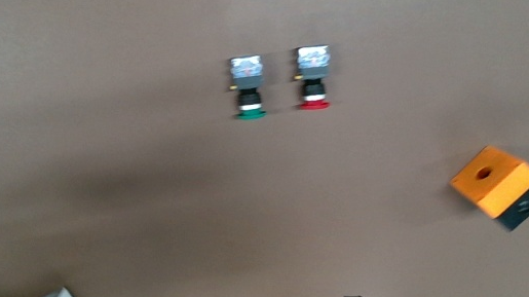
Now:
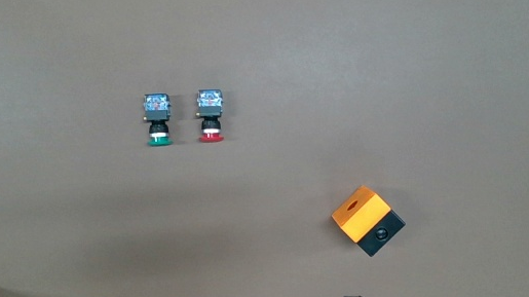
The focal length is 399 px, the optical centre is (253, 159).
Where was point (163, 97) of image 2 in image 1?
[255, 59]
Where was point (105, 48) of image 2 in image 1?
[173, 0]
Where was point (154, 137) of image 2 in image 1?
[245, 109]
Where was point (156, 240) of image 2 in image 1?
[251, 223]
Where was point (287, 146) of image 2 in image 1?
[402, 107]
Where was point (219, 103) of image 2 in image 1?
[324, 63]
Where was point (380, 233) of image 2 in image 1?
[523, 206]
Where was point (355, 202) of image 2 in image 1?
[488, 170]
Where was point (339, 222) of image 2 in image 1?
[469, 194]
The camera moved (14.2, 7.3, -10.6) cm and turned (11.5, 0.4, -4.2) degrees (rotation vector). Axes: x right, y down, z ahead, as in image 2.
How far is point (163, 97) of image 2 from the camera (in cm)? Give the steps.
Match in image 1: (255, 59)
Lens distortion: small
Corrected for the turn = (255, 59) rotated by (-11.5, -0.4, 4.2) degrees = (256, 141)
Shift in x = 256 - 163 = 93 px
Pixels from centre = 256 - 253 = 3 px
Depth = (focal length * move right - pixels from centre * move ahead) / shift = (399 * 14.2 - 3 * (-10.6)) / 93 = (5665.8 - (-31.8)) / 93 = 5697.6 / 93 = 61.3 cm
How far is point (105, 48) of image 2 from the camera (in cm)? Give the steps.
Match in image 1: (173, 0)
Lens distortion: small
Corrected for the turn = (173, 0) rotated by (-11.5, -0.4, 4.2) degrees = (183, 82)
Shift in x = 183 - 105 = 78 px
Pixels from centre = 183 - 253 = -70 px
Depth = (focal length * move right - pixels from centre * move ahead) / shift = (399 * 14.2 - (-70) * (-10.6)) / 78 = (5665.8 - 742) / 78 = 4923.8 / 78 = 63.1 cm
